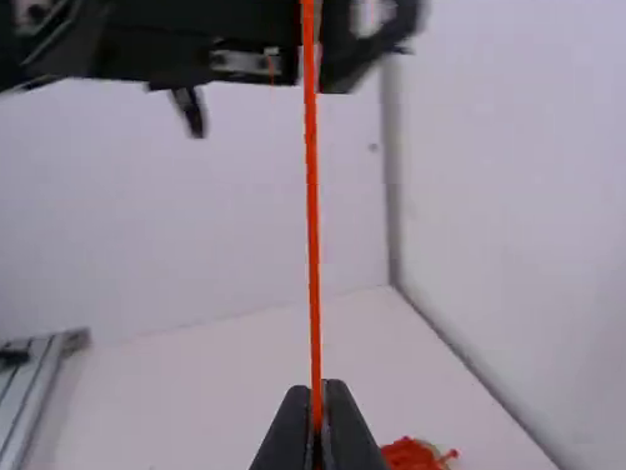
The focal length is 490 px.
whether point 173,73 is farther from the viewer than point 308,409 yes
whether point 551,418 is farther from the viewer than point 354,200 no
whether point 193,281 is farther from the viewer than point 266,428 yes
